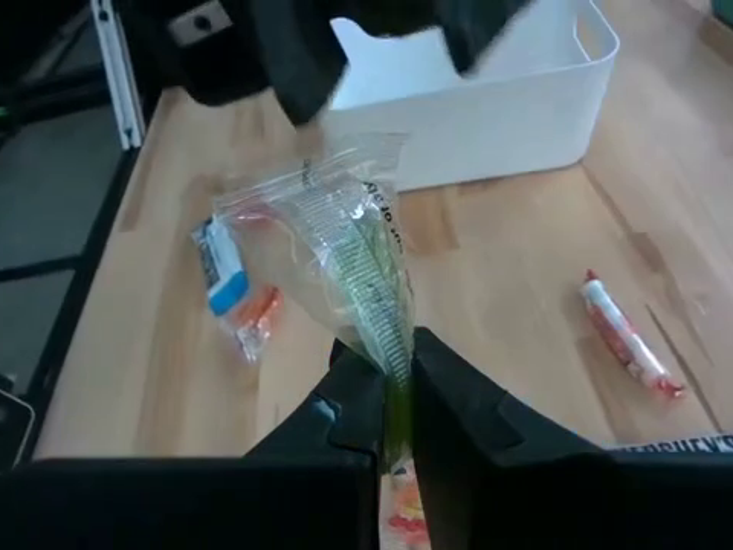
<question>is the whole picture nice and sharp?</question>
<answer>no, it's a bit blurry</answer>
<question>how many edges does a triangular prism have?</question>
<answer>a triangular prism has nine edges.</answer>
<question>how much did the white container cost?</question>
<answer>can't tell from the photo</answer>
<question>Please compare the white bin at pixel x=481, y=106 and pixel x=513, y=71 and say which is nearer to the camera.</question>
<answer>The white bin at pixel x=481, y=106</answer>
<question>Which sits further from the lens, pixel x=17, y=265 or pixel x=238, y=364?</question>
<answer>Pixel x=17, y=265</answer>
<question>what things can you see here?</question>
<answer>black gripper, clear plastic packaging, wrapped candies, white bin, wooden table</answer>
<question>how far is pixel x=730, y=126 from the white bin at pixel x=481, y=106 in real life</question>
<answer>7 inches</answer>
